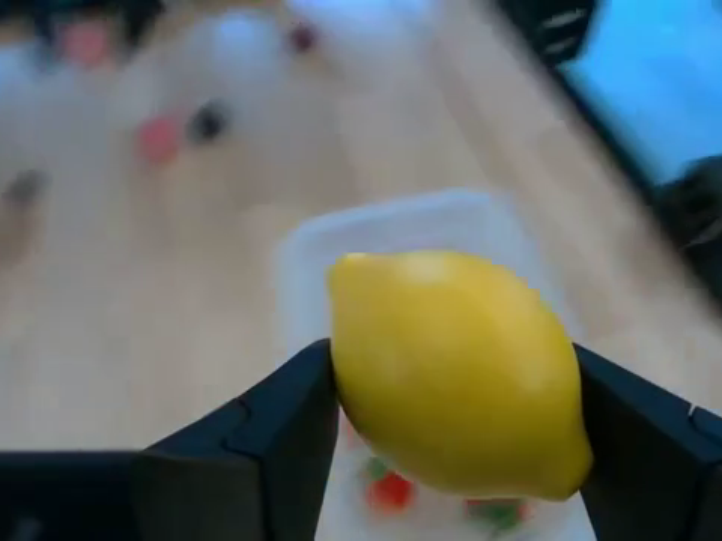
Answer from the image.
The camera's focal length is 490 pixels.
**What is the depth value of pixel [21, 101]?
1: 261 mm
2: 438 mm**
2

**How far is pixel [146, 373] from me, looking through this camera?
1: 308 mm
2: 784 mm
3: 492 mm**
1

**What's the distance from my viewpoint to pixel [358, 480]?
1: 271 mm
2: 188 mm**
1

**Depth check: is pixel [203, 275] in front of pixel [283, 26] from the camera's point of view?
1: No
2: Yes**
2

